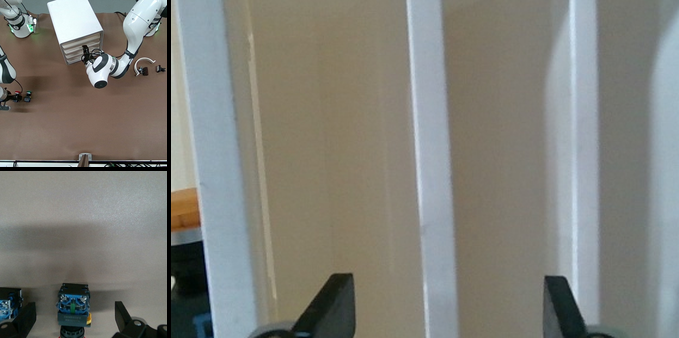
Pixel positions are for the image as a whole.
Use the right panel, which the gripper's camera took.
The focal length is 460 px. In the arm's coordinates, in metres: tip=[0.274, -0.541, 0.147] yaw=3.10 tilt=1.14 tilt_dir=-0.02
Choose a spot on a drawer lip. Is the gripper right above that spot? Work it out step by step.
Drawer lip: at (430, 144)
Spot straight below the gripper: (447, 311)
Error right in the image ≈ -0.003 m
Error up in the image ≈ 0.060 m
Image right, in the arm's axes = (cos(yaw), sin(yaw)) = (cos(3.10), sin(3.10)) = (-0.999, 0.042)
Image up, in the arm's axes = (-sin(yaw), cos(yaw)) = (-0.042, -0.999)
Move = error right × image right + error up × image up = -0.003 × (-0.999, 0.042) + 0.060 × (-0.042, -0.999) = (0.000, -0.060) m
Goal = tip + move = (0.274, -0.541) + (0.000, -0.060) = (0.274, -0.601) m
Length of the move = √(0.000² + (-0.060)²) = 0.060 m
Lined up (within 0.02 m)? 0.060 ≥ 0.02, so no
